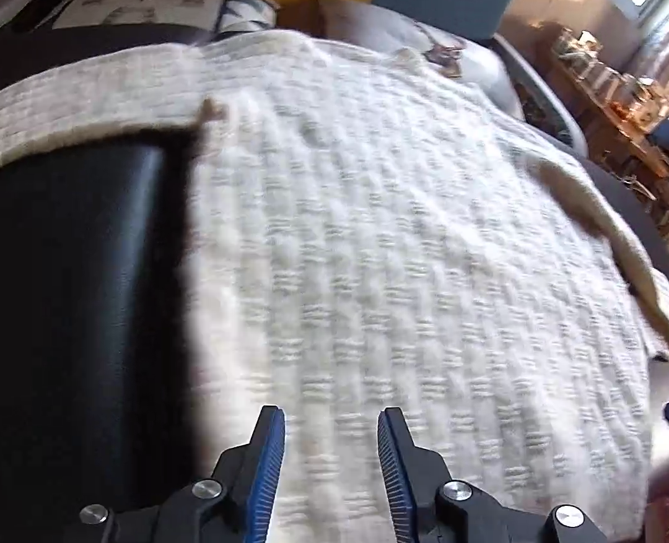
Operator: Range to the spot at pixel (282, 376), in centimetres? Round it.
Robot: ~18cm
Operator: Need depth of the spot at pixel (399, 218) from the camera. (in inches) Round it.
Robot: ~11in
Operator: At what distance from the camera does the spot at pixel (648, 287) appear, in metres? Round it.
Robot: ~0.37m
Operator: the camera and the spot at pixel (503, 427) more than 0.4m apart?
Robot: no
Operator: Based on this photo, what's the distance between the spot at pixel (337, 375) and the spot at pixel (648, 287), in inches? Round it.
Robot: ~18in
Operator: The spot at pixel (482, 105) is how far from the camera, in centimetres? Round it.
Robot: ~44cm
